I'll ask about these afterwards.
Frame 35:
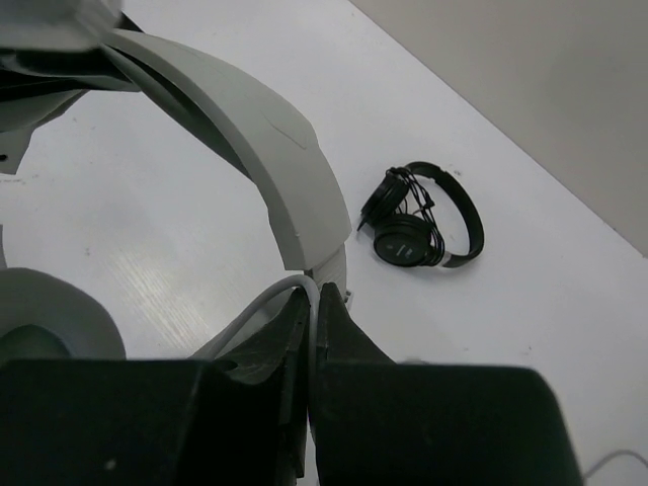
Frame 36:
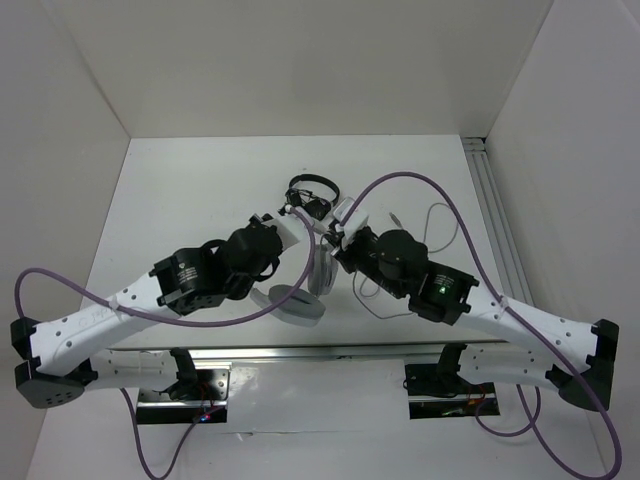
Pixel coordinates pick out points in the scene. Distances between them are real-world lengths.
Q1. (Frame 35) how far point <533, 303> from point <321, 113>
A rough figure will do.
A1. Around 40 centimetres

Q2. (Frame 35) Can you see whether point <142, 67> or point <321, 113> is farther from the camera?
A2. Point <321, 113>

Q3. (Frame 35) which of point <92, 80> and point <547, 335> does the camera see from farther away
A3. Point <547, 335>

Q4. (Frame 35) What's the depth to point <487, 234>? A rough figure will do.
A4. Around 56 centimetres

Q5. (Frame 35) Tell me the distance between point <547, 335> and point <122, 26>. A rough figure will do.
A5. Around 54 centimetres

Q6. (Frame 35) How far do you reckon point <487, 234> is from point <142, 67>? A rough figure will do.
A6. Around 52 centimetres

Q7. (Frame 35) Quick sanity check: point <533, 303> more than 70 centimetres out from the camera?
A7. No

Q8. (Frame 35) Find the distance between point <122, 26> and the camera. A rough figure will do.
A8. Around 15 centimetres

